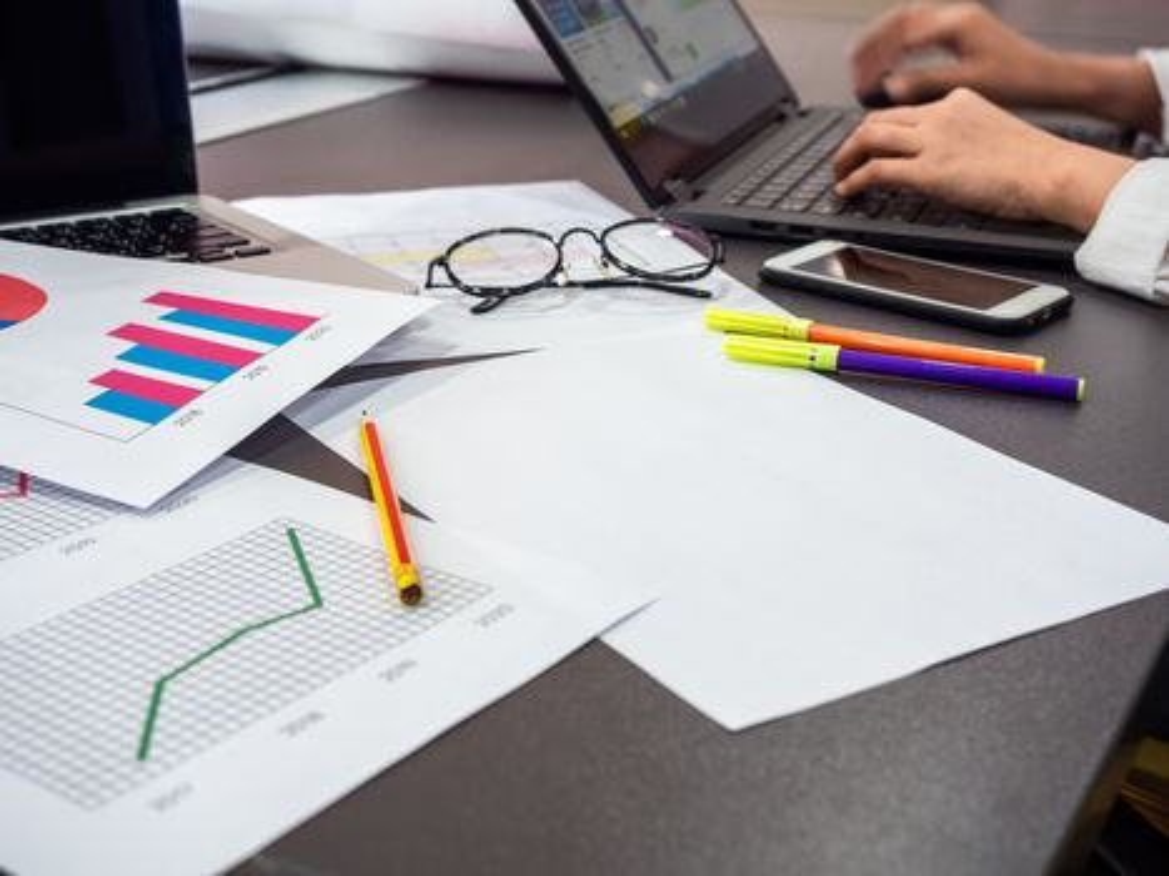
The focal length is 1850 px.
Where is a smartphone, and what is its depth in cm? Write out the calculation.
Position in the image: (919, 286)
Edge pixels: (767, 261), (1065, 311)
Size in the image = sqrt((1065 - 767)**2 + (311 - 261)**2) = 302 px
Real size ~ 12.4 cm
Depth = focal length * real size / size in the image = 1850 * 12.4 / 302 = 76.0 cm
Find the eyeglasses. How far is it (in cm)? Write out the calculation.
Position in the image: (546, 261)
Edge pixels: (426, 269), (724, 251)
Size in the image = sqrt((724 - 426)**2 + (269 - 251)**2) = 299 px
Real size ~ 13.2 cm
Depth = focal length * real size / size in the image = 1850 * 13.2 / 299 = 81.7 cm
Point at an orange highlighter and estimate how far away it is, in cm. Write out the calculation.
Position in the image: (864, 339)
Edge pixels: (707, 316), (1045, 366)
Size in the image = sqrt((1045 - 707)**2 + (366 - 316)**2) = 342 px
Real size ~ 13.4 cm
Depth = focal length * real size / size in the image = 1850 * 13.4 / 342 = 72.5 cm
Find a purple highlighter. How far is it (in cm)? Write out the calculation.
Position in the image: (899, 366)
Edge pixels: (727, 346), (1082, 389)
Size in the image = sqrt((1082 - 727)**2 + (389 - 346)**2) = 358 px
Real size ~ 13.5 cm
Depth = focal length * real size / size in the image = 1850 * 13.5 / 358 = 69.8 cm
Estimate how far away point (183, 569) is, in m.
0.574
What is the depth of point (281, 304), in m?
0.697
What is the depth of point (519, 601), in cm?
56.3
